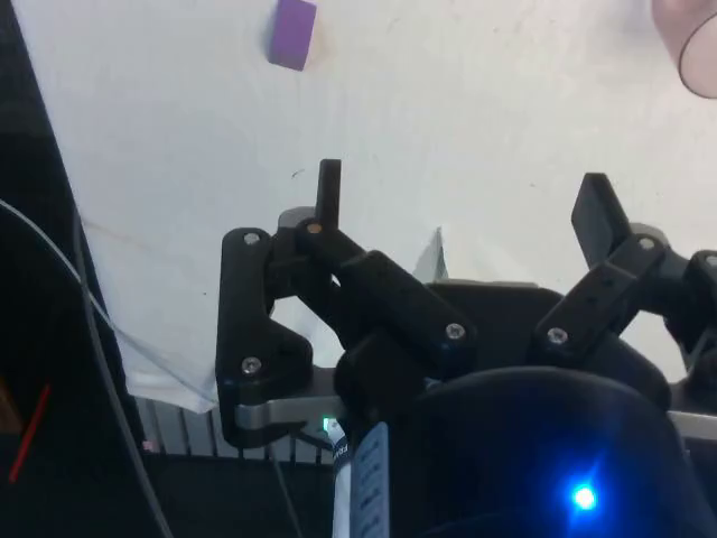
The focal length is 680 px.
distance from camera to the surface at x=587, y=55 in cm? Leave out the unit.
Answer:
55.3
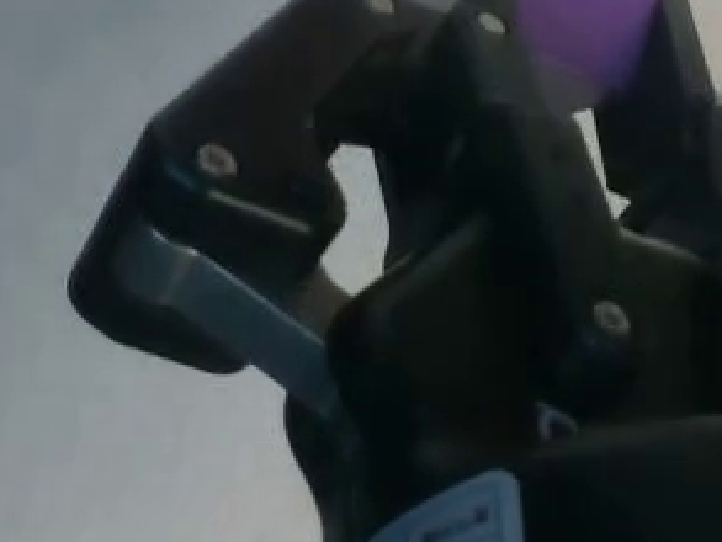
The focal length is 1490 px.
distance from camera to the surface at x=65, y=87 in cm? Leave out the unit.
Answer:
39.0
